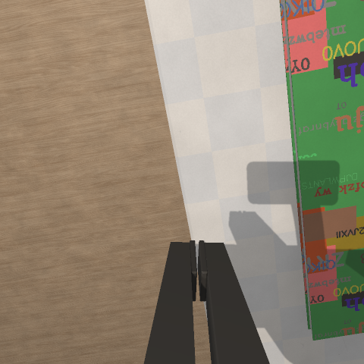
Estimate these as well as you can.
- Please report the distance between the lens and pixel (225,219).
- 22.9 cm
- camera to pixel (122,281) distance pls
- 128.4 cm
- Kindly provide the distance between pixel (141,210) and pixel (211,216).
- 95.6 cm
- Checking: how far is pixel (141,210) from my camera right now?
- 116.8 cm
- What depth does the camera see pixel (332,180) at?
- 20.6 cm
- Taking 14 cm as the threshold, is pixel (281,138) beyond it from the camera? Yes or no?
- yes
